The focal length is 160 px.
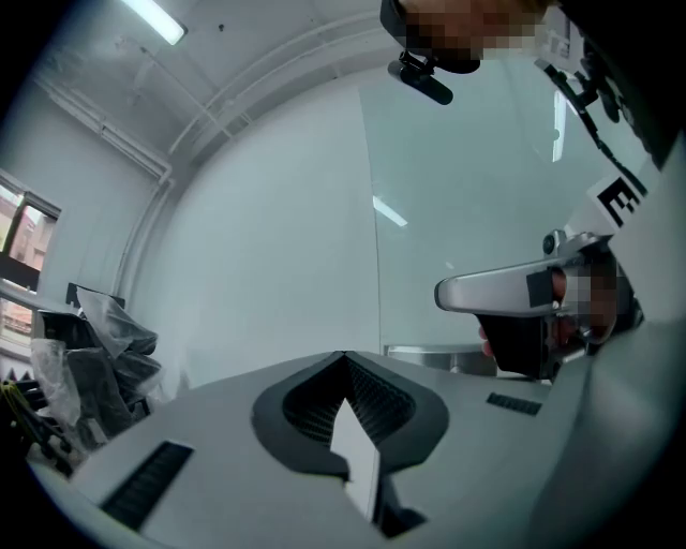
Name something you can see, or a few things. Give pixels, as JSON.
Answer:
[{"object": "handle", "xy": [492, 290]}]

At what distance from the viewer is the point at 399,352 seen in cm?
25.5
